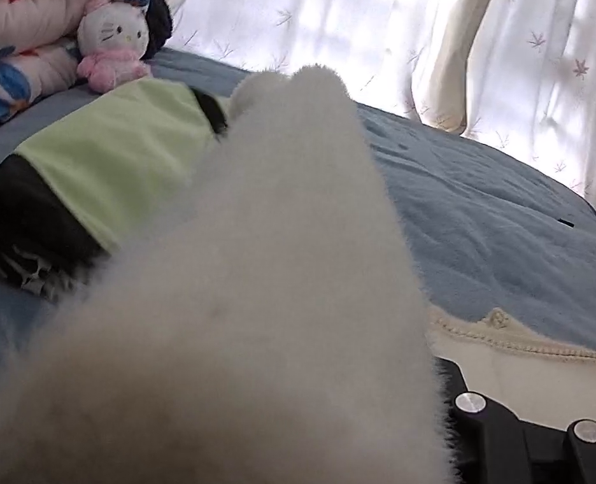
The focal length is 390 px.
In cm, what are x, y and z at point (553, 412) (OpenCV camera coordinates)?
(23.3, 16.5, 28.7)

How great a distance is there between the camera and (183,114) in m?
0.423

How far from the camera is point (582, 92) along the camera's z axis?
3.228 ft

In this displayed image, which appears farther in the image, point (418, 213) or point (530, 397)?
point (418, 213)

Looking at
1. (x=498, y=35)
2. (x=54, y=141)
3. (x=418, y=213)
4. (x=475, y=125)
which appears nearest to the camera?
(x=54, y=141)

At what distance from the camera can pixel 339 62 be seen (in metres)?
1.109

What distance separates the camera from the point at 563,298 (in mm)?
490

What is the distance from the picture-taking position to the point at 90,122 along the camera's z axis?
331mm

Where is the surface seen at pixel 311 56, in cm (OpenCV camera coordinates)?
(2.7, -56.6, 111.2)

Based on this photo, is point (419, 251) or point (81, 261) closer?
point (81, 261)

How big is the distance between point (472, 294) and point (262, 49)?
98.8 cm

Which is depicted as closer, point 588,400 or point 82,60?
point 588,400

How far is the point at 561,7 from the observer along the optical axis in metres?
0.856

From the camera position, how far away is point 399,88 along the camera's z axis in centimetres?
110.0

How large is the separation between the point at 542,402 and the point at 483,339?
0.307ft

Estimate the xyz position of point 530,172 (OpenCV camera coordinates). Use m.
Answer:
(0.686, -0.207, 1.006)

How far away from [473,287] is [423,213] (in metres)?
0.162

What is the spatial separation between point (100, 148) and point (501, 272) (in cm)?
52.5

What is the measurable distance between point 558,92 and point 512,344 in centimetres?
112.7

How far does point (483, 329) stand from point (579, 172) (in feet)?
3.511

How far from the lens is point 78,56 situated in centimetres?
65.6

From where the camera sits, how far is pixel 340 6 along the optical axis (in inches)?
40.13

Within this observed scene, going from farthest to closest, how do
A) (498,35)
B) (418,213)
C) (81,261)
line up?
(498,35) > (418,213) > (81,261)
